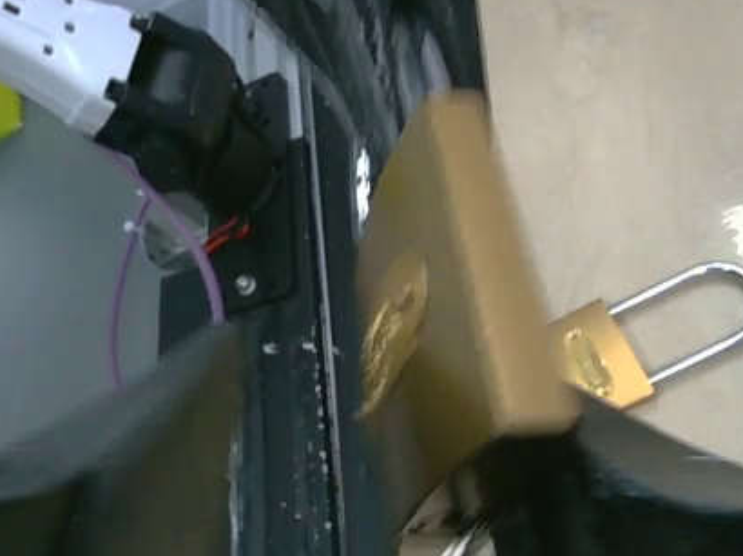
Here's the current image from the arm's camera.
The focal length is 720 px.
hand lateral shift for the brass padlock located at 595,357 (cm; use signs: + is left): -12.0
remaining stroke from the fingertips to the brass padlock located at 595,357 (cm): 10.6
